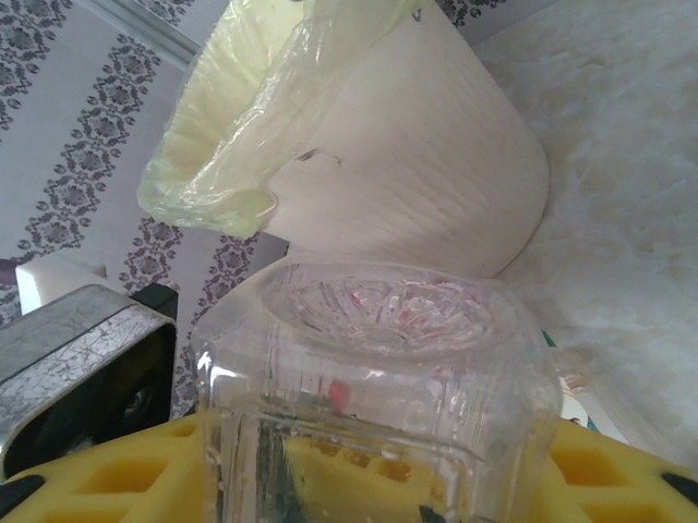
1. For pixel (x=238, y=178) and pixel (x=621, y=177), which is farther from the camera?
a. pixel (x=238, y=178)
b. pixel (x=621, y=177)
b
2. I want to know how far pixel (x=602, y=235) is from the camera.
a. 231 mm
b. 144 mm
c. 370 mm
c
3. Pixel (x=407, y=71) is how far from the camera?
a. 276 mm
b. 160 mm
a
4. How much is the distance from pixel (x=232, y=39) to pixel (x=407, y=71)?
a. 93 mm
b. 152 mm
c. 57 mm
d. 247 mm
d
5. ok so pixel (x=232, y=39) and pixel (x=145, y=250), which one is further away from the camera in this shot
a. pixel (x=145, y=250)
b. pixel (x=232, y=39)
a
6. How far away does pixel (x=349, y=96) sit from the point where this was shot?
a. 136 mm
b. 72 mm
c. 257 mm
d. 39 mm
c
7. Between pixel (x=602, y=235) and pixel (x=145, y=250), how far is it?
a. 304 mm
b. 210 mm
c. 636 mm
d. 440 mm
c
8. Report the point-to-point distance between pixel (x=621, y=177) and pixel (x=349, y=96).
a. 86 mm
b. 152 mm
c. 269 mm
c
